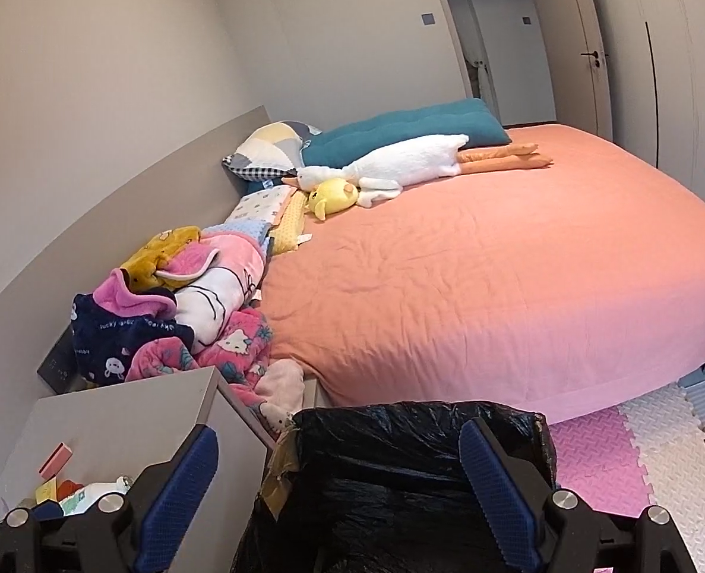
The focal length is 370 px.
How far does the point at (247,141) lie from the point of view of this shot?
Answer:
About 1.819 meters.
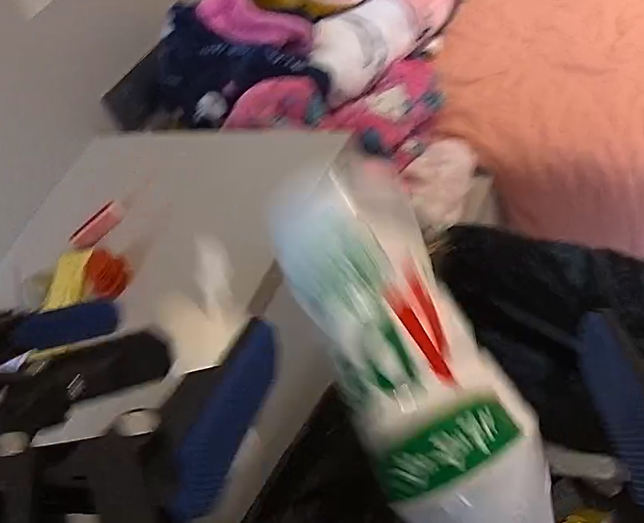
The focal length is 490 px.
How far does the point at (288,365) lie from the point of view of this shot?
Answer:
About 0.392 meters.
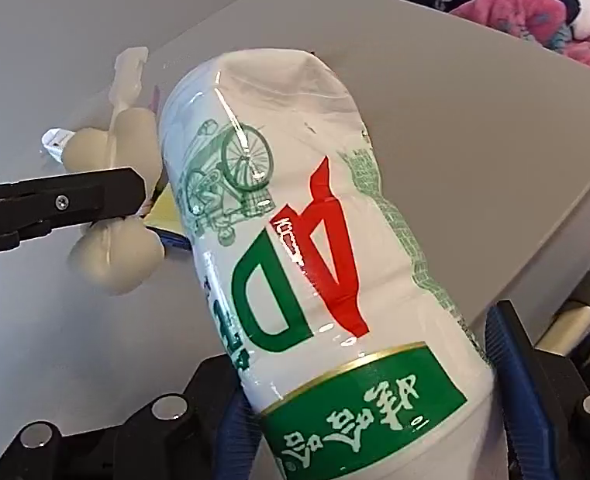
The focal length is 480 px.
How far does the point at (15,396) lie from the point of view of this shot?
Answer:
About 0.301 meters.
